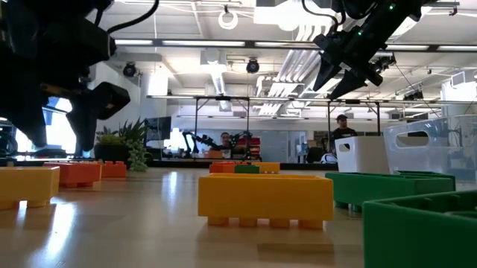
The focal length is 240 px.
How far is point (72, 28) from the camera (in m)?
0.249
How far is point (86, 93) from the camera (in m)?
0.313
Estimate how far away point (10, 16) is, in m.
0.286
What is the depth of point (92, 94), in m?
0.300
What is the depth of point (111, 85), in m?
0.330
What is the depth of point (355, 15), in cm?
47.3
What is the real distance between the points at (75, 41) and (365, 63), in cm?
47.8
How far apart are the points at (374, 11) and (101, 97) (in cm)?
48.2
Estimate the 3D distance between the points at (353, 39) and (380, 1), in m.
0.073
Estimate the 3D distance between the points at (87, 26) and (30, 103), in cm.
9.8
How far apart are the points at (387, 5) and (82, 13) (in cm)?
48.3
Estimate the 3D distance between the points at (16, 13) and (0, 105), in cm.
12.5
